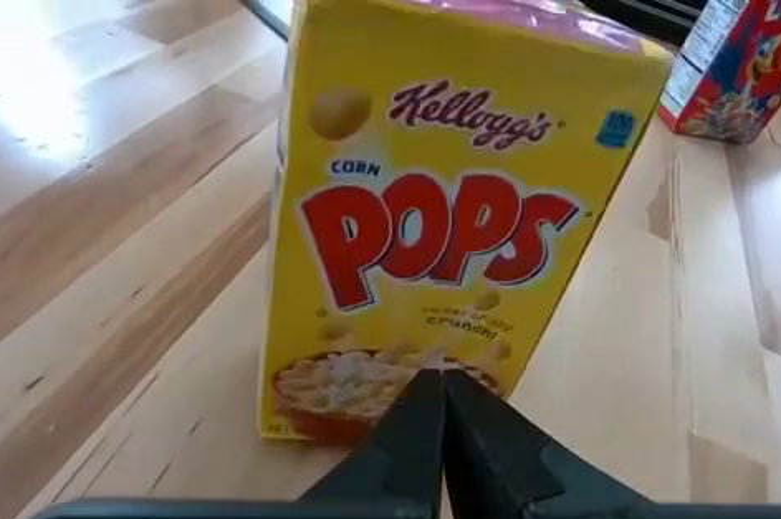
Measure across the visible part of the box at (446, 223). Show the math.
Physical size ≈ 6.6 cm
Edges: (275, 209), (589, 236)
Size in the image = √((589 - 275)² + (236 - 209)²) = 315 px
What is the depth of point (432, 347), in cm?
13.4
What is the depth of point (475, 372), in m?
0.14
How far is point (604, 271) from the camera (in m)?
0.26
